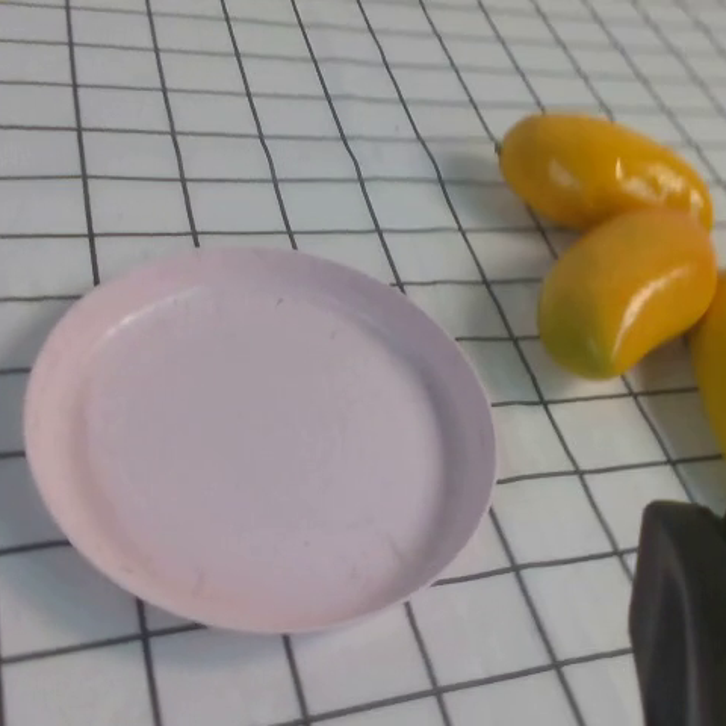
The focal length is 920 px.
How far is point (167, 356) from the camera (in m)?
0.40
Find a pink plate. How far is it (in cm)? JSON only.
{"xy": [256, 437], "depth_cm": 38.0}
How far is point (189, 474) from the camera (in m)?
0.36
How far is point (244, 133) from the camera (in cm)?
51.5
